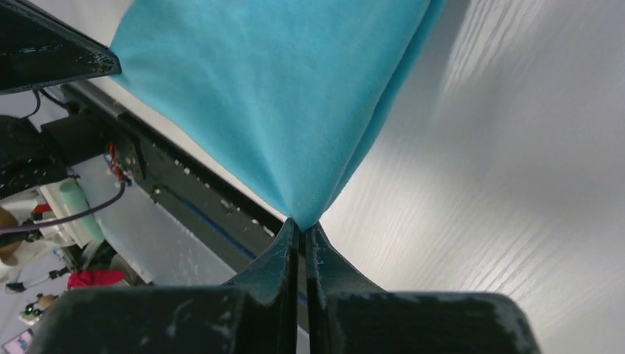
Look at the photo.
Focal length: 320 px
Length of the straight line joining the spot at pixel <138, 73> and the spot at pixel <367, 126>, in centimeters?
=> roughly 18.0 cm
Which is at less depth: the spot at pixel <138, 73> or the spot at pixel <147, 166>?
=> Closer: the spot at pixel <138, 73>
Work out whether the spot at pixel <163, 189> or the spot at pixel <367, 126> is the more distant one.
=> The farther one is the spot at pixel <163, 189>.
